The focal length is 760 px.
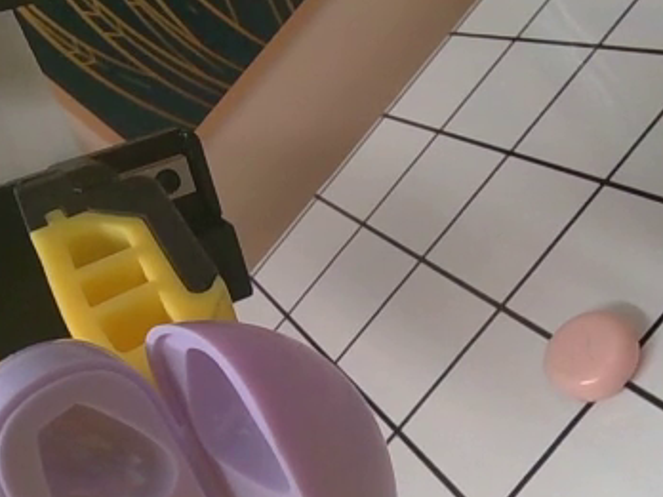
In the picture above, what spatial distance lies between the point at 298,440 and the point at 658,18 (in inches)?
21.22

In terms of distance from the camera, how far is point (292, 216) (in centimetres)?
74.2

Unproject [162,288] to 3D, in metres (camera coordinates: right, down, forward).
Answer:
(-0.028, 0.007, 0.124)

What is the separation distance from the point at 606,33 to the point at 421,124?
17.0 cm

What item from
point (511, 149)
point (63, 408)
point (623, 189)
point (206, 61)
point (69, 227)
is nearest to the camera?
point (63, 408)

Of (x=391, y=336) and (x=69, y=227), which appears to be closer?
(x=69, y=227)

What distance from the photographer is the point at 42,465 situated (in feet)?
0.261

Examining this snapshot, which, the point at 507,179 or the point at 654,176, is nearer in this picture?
the point at 654,176

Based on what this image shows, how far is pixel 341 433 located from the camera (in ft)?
0.269

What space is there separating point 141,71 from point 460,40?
29.3 cm

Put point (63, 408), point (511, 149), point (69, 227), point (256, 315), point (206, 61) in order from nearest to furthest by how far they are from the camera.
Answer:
point (63, 408)
point (69, 227)
point (511, 149)
point (256, 315)
point (206, 61)

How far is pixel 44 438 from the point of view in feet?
0.260

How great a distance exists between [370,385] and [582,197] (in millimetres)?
183

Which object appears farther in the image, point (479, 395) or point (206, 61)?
point (206, 61)

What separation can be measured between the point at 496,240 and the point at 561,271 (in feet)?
0.222

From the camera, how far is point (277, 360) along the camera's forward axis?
0.266ft

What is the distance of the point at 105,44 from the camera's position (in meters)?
0.689

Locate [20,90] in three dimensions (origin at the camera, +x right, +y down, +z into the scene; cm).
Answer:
(-6.5, -3.3, 16.3)

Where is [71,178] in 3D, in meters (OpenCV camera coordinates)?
(-0.051, -0.014, 0.150)

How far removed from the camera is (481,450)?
407 mm

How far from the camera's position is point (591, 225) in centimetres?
45.4

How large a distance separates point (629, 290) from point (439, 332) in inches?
5.09

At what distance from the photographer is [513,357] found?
432 millimetres
